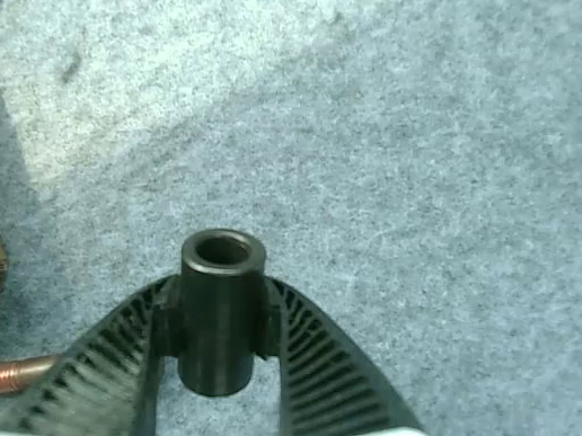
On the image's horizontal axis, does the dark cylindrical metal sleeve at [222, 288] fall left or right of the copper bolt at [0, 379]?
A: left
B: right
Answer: B
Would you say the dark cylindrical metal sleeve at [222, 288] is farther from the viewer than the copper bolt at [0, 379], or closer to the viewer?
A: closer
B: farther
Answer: A
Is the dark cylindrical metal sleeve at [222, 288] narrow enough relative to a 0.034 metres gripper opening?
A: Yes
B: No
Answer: A
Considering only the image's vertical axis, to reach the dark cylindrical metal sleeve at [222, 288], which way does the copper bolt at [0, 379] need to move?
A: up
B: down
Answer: A
